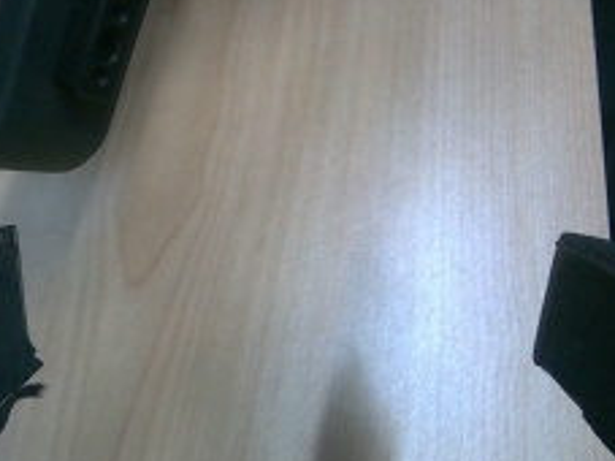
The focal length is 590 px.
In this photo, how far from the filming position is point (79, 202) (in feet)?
0.520

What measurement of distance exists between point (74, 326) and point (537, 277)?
0.410 feet

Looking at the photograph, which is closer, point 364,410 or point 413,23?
point 364,410

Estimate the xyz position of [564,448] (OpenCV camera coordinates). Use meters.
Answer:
(0.062, 0.053, 0.152)

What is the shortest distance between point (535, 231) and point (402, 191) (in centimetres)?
3.9

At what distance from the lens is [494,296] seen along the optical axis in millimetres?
166

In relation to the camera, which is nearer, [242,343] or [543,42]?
[242,343]

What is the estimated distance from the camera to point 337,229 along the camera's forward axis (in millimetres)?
167

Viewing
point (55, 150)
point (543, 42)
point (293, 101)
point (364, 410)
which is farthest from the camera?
point (543, 42)

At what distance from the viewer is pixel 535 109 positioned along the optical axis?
0.634 ft

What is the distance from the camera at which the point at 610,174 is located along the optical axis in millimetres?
223

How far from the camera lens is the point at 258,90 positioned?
182 mm

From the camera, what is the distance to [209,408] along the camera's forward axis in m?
0.142

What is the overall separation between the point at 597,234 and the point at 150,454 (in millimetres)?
136

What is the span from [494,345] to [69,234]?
0.117 meters

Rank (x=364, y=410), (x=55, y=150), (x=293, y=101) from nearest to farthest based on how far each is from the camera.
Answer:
(x=55, y=150) < (x=364, y=410) < (x=293, y=101)

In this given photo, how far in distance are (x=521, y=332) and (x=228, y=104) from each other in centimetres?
10.4

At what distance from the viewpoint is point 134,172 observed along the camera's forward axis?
165 millimetres

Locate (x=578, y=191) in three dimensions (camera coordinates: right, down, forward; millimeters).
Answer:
(78, -11, 183)

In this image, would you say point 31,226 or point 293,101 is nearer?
point 31,226

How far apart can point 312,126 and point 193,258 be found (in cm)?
5.5

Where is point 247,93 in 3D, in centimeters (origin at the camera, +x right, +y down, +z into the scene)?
(-1.9, -4.2, 18.1)

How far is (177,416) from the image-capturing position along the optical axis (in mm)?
140
